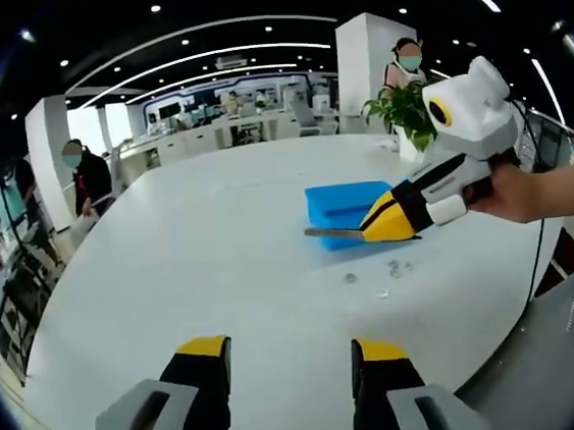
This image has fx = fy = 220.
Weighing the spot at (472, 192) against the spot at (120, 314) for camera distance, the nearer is the spot at (472, 192).
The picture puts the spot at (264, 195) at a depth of 509 millimeters.
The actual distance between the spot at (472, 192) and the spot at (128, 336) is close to 410 millimeters.
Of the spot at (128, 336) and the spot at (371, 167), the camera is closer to the spot at (128, 336).
